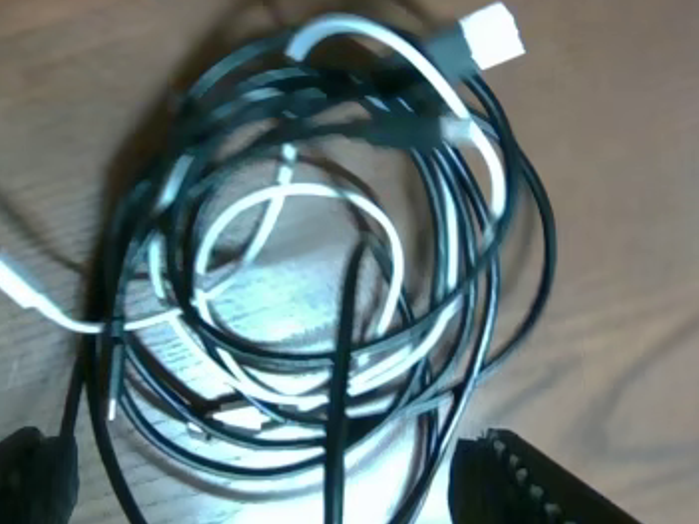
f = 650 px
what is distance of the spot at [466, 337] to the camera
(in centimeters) 25.2
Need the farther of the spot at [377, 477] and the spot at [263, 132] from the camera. spot at [377, 477]
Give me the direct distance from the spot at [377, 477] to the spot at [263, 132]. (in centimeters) 14.7
